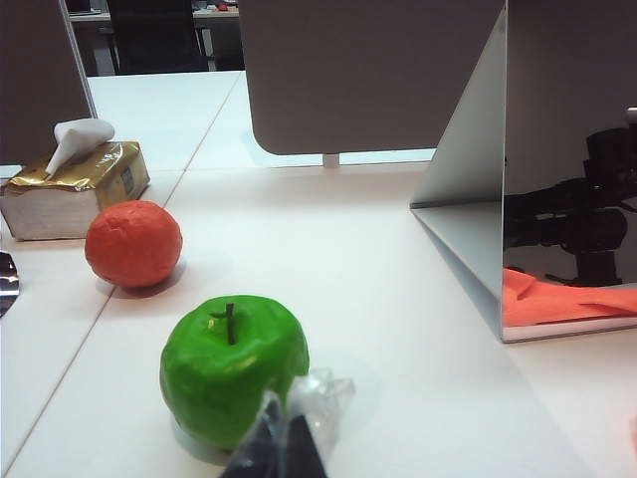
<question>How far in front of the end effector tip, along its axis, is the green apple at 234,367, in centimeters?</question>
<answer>9.5cm.</answer>
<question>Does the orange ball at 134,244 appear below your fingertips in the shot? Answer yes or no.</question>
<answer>No.</answer>
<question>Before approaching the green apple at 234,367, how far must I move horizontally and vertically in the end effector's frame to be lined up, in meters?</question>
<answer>Left: 0.036m, down: 0.080m.</answer>
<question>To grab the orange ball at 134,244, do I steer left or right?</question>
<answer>Left.</answer>
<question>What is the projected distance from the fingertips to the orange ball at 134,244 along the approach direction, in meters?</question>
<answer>0.237m.</answer>
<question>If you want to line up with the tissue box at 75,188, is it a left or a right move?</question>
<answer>Left.</answer>
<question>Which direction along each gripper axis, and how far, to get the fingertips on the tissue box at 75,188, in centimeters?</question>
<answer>Left: 23.5cm, down: 8.9cm, forward: 33.8cm.</answer>
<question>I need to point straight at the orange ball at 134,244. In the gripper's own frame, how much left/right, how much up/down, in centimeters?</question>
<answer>Left: 14.1cm, down: 9.3cm.</answer>
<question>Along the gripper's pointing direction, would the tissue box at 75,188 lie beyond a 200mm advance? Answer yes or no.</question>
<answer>Yes.</answer>
